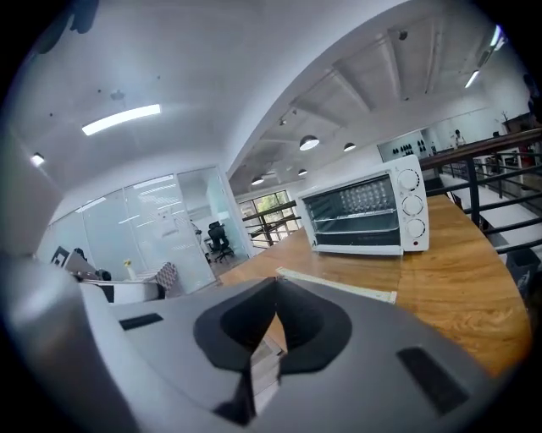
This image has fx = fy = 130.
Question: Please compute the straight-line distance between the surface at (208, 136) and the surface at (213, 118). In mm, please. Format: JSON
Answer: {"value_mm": 470}

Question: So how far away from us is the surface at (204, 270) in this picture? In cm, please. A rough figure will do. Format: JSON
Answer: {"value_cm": 232}

